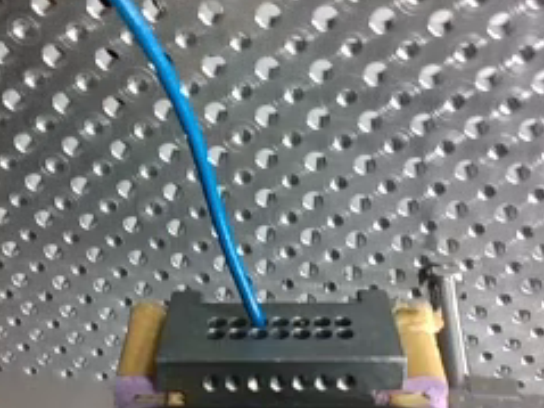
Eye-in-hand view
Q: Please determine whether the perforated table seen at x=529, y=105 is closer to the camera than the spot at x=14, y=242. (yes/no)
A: yes
